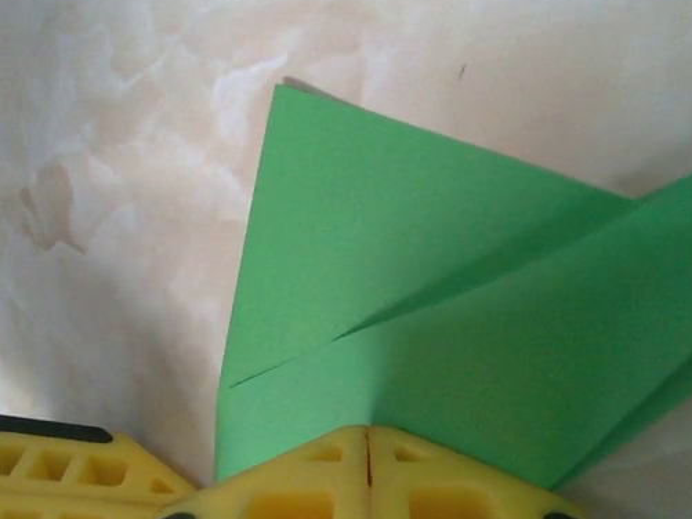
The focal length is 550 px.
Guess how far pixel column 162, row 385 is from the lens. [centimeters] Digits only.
14
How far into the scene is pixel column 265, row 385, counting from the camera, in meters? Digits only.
0.11
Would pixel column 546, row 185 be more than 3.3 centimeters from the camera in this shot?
yes
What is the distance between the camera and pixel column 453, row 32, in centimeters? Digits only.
7
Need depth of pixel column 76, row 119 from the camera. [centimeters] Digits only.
15
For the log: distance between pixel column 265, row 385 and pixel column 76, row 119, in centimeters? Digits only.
9
